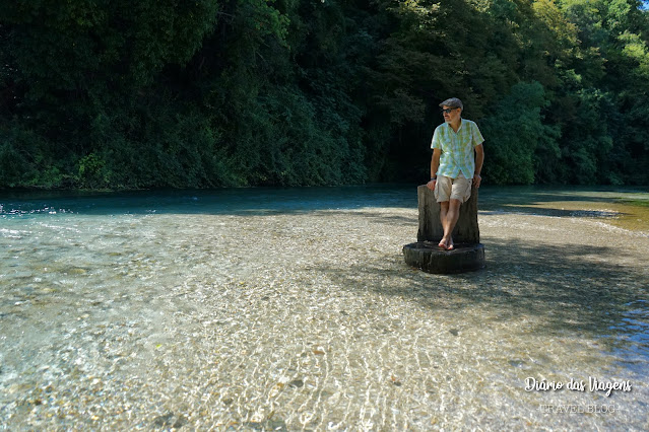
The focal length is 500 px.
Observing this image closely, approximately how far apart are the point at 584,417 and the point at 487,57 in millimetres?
31846

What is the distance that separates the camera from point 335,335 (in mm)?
3348

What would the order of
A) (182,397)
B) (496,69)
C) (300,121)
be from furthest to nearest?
(496,69)
(300,121)
(182,397)

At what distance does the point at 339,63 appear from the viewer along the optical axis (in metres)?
27.0

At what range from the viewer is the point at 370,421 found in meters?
2.32

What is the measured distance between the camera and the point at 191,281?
4.55 m

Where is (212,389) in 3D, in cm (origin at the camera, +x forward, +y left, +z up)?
(256, 57, -89)

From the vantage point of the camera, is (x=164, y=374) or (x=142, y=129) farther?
(x=142, y=129)

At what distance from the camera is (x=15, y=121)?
15.9 metres

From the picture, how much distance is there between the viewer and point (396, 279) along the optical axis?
488cm

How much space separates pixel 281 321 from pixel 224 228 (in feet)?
15.1

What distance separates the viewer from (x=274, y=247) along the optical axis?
252 inches

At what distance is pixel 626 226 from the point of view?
9633 mm

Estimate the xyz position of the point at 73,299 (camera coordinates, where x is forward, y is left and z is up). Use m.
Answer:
(3.89, 1.94, -0.65)

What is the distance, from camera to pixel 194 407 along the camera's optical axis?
2393 mm

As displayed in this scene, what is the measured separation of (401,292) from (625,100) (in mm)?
51158

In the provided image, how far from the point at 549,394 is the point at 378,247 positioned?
4.08m

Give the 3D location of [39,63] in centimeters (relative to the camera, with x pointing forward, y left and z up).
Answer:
(1505, 855, 458)

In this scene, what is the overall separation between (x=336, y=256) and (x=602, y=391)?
12.0 feet

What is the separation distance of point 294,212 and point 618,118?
44023 mm

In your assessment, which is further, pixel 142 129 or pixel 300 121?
pixel 300 121

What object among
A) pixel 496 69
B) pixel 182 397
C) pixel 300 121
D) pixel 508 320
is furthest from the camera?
pixel 496 69

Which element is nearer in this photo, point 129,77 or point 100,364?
point 100,364
